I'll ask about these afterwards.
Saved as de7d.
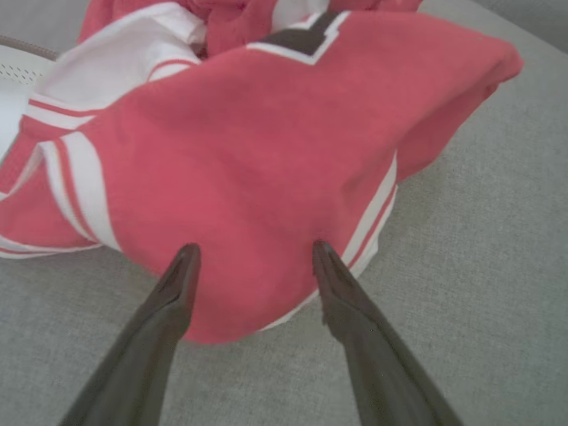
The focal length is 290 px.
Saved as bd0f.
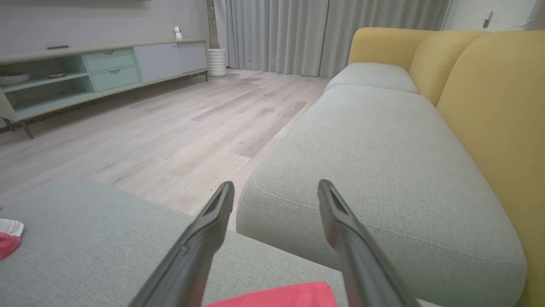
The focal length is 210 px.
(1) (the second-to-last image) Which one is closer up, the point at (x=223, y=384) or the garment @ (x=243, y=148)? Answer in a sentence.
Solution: Between the point at (x=223, y=384) and the garment @ (x=243, y=148), the one closer to the camera is the garment @ (x=243, y=148).
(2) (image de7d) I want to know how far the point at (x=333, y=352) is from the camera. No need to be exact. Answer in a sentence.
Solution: From where the picture was taken, the point at (x=333, y=352) is about 160 mm away.
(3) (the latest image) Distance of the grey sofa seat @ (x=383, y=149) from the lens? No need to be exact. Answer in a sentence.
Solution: The z-distance from the camera to the grey sofa seat @ (x=383, y=149) is 549 mm.
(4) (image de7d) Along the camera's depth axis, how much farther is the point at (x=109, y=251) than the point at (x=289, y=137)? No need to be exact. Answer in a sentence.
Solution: The front-to-back separation from the point at (x=289, y=137) back to the point at (x=109, y=251) is 52 mm.
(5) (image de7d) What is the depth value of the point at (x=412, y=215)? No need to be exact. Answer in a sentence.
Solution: The image puts the point at (x=412, y=215) at a depth of 191 mm.
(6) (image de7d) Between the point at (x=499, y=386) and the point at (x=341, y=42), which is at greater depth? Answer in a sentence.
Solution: Of the point at (x=499, y=386) and the point at (x=341, y=42), the one with the larger depth is the point at (x=499, y=386).
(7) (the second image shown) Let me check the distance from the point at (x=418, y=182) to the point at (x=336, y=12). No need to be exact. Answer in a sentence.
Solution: A straight line from the point at (x=418, y=182) to the point at (x=336, y=12) would be 3343 mm long.
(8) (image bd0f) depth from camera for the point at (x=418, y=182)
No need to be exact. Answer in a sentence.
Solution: The image puts the point at (x=418, y=182) at a depth of 444 mm.
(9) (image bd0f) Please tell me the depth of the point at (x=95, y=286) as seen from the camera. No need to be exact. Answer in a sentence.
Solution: The estimated depth of the point at (x=95, y=286) from the camera is 230 mm.
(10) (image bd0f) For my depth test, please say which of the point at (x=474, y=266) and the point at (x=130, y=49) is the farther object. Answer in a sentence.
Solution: Checking the point at (x=474, y=266) against the point at (x=130, y=49), the farther from the camera turns out to be the point at (x=130, y=49).
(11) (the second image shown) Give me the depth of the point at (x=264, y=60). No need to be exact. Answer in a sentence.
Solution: Relative to the camera, the point at (x=264, y=60) sits at a depth of 3576 mm.
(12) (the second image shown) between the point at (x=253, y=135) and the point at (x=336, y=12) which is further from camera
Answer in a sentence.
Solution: Measured from the camera, the farther of the point at (x=253, y=135) and the point at (x=336, y=12) is the point at (x=336, y=12).
